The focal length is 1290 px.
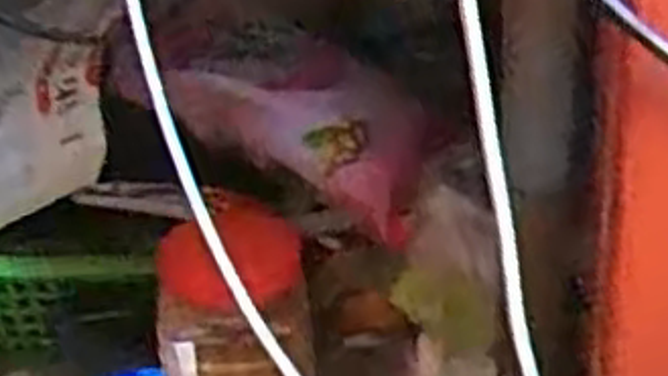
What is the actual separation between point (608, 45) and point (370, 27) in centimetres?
42.1

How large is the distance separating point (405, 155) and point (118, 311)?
0.190 m

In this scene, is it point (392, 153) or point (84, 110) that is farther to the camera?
point (392, 153)

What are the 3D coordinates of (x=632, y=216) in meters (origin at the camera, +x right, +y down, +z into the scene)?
(0.107, 0.010, 0.474)

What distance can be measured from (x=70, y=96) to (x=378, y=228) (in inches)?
7.91

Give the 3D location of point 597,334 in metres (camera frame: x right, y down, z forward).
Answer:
(0.100, 0.056, 0.502)

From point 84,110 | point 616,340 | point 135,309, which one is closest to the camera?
point 616,340

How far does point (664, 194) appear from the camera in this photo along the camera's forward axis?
468mm

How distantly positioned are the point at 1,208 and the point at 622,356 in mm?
361

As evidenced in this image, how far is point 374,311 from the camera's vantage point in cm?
71.9

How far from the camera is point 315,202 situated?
0.776 metres

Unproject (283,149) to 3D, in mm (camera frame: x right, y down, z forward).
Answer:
(-30, -23, 766)

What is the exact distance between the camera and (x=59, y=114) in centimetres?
68.1

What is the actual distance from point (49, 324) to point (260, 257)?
0.583 feet

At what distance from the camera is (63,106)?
68.0 centimetres

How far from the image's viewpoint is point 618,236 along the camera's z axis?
480 mm

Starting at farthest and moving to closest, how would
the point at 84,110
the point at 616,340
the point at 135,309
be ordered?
the point at 135,309 > the point at 84,110 > the point at 616,340

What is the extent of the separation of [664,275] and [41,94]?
13.87 inches

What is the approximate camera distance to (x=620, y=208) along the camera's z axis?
1.554 feet

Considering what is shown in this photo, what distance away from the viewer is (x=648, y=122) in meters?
0.451

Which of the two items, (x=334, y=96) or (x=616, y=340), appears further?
(x=334, y=96)

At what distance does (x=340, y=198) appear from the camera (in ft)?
2.526
